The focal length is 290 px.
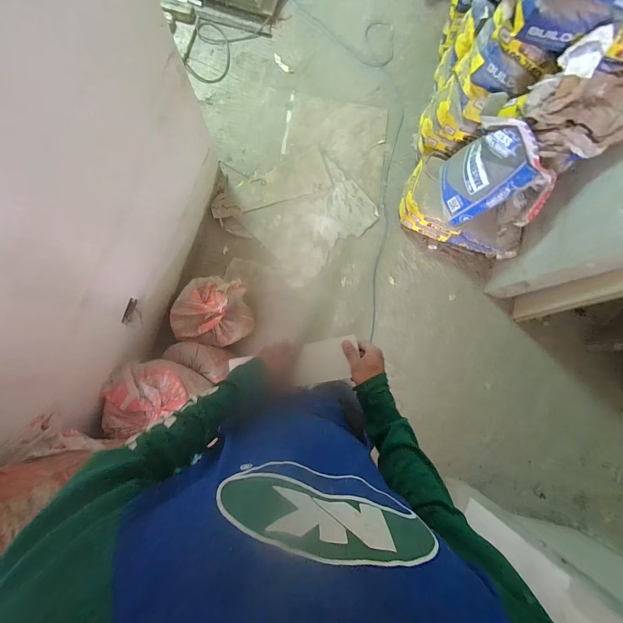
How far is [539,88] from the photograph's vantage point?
0.93m

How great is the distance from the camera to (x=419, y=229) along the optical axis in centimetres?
150.2

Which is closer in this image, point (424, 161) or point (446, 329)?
point (424, 161)

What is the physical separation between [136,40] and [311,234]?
94.3 cm

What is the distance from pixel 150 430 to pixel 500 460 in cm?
171.9

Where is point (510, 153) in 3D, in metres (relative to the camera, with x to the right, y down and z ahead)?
(0.698, -0.553, 1.006)

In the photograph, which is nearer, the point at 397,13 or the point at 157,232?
the point at 157,232

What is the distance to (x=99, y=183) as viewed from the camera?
0.77 metres

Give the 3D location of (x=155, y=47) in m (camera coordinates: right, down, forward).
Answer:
(-0.436, -0.742, 0.807)

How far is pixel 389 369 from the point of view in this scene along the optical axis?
61.01 inches

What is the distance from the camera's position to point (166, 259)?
120.4 cm

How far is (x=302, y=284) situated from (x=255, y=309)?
0.28 m

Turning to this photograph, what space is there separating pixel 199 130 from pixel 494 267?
1.52m

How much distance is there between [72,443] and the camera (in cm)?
79.8

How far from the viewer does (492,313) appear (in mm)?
1465

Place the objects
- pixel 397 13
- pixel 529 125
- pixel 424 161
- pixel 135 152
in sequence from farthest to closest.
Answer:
pixel 397 13 → pixel 424 161 → pixel 529 125 → pixel 135 152

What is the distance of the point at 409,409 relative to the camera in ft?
5.05

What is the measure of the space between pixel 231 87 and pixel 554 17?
1.48m

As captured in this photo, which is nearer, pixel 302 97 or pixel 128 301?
pixel 128 301

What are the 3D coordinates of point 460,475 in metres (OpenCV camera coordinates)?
(0.771, 0.851, 1.492)

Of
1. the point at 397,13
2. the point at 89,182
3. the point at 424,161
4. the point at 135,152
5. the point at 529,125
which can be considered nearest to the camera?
the point at 89,182

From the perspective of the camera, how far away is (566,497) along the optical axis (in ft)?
4.65

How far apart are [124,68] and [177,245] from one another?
0.64 meters
